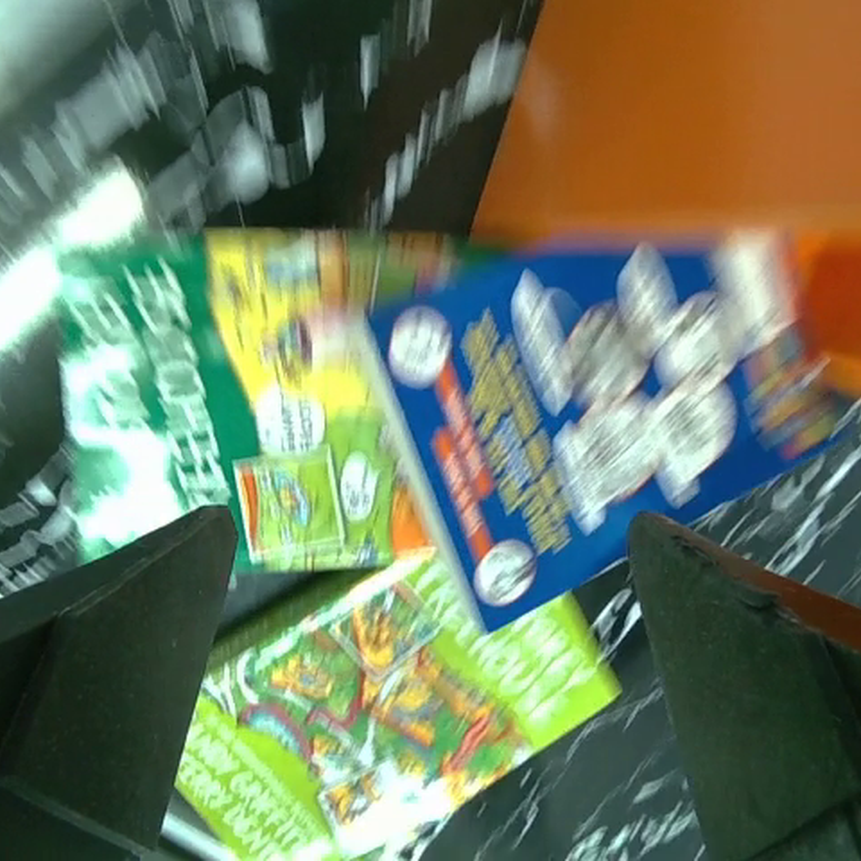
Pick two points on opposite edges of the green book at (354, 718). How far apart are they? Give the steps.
Actual size ≈ 20.1 cm
Edges: (194, 806), (573, 599)
Apparent size = √((573 − 194)² + (806 − 599)²) = 432 px
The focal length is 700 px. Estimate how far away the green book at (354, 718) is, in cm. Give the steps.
Distance from the camera = focal length × actual size ÷ apparent size = 700 × 20.1 ÷ 432 = 32.6 cm
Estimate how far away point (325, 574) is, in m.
0.328
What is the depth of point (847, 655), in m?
0.074
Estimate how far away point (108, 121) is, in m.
0.262
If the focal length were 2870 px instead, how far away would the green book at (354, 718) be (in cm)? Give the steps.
Distance from the camera = focal length × actual size ÷ apparent size = 2870 × 20.1 ÷ 432 = 133.5 cm
